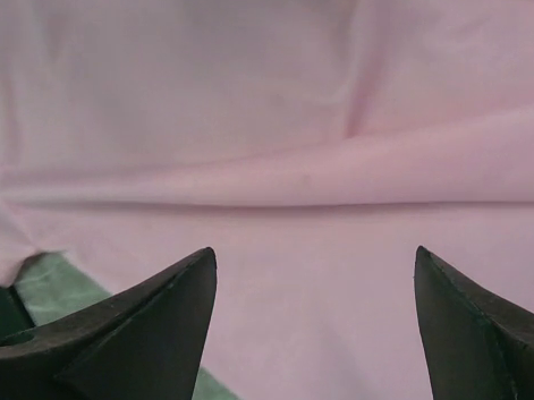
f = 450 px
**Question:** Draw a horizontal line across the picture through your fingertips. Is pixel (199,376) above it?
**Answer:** no

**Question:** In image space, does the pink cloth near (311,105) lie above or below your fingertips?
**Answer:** above

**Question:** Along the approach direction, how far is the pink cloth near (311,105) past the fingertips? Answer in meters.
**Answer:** 0.168 m

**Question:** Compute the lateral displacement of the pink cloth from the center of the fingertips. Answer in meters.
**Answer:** 0.008 m left

